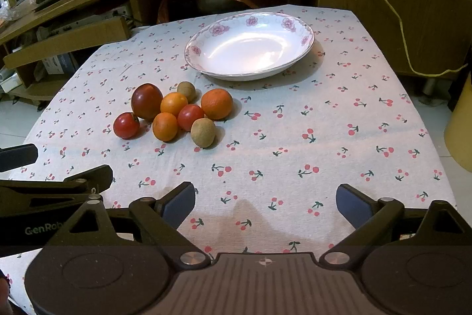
would the small tan fruit seen at 203,128 be more than 4 centimetres across
(Y/N)
N

Could you work out the distance between the white floral plate seen at 249,46 and the large dark-red fruit seen at 146,100 in centimetres? Tell me briefly.
Roughly 18.0 centimetres in a straight line.

What is the distance between the camera and the large dark-red fruit seen at 146,100 in centimetres? Tell me briefly.
26.5 centimetres from the camera.

